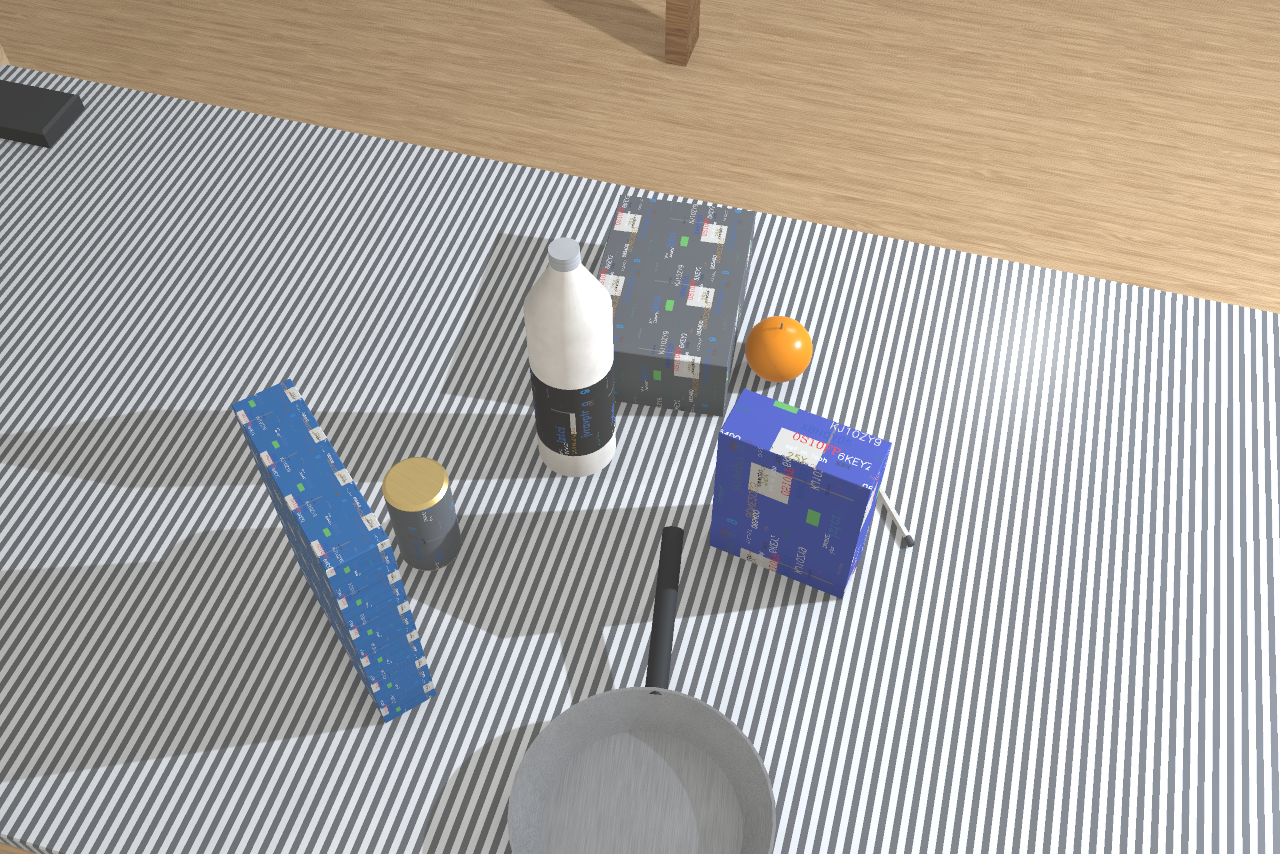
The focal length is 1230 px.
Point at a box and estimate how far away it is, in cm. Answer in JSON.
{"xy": [795, 491], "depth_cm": 117.9}
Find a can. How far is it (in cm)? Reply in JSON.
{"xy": [422, 513], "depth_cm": 121.6}
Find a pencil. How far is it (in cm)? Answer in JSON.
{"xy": [896, 518], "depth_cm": 133.6}
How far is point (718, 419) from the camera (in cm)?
142.8
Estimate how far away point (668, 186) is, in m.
2.573
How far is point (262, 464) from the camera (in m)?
1.063
